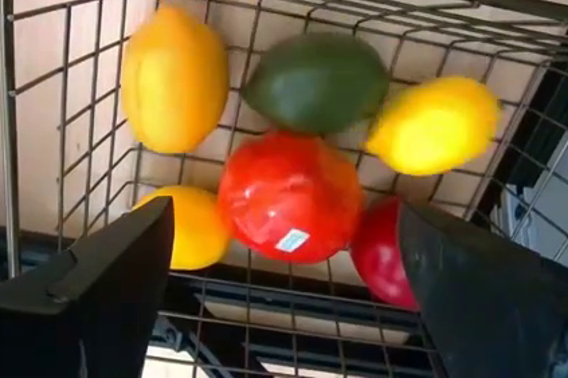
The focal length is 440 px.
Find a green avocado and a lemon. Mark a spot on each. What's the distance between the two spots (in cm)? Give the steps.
Green avocado: at (316, 87), depth ≈ 21.3 cm
Lemon: at (435, 128), depth ≈ 22.0 cm
Gap across the image ≈ 6.5 cm
Depth gap = 22.0 - 21.3 = 0.7 cm
Straight-line distance = √(gap across the image² + depth gap²) = √(6.5² + 0.7²) = 6.5 cm
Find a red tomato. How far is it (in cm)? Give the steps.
Position in the image: (289, 184)
Edge pixels: (221, 185), (360, 208)
Apparent size = √((360 - 221)² + (208 - 185)²) = 141 px
Actual size ≈ 7.7 cm
Distance from the camera = focal length × actual size / apparent size = 440 × 7.7 / 141 = 24.0 cm
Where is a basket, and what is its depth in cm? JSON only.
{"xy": [271, 318], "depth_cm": 31.7}
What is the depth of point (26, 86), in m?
0.145
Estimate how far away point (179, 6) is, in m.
0.245
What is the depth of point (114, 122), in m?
0.261
